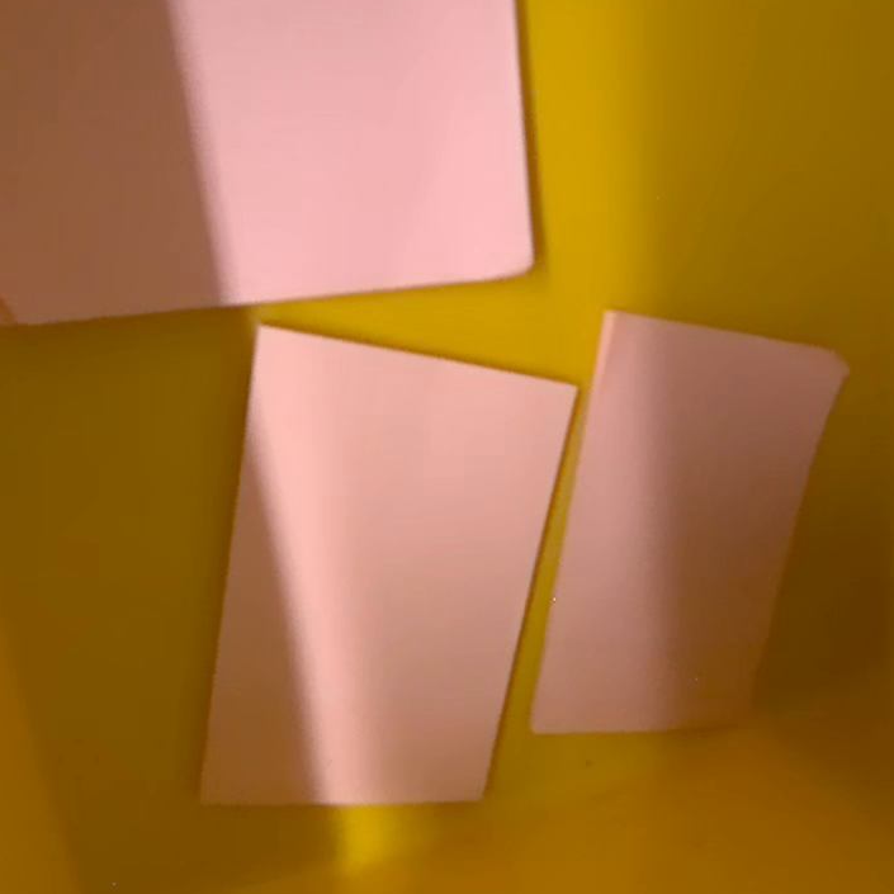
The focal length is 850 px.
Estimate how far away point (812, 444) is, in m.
0.179
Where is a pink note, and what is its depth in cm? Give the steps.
Pixel: (712, 407)
Edge pixels: (653, 730), (727, 331)
Apparent size = sqrt((727 - 653)^2 + (730 - 331)^2) = 406 px
True size ≈ 7.8 cm
Depth = focal length * true size / apparent size = 850 * 7.8 / 406 = 16.3 cm
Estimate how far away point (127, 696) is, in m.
0.138
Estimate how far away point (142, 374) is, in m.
0.126
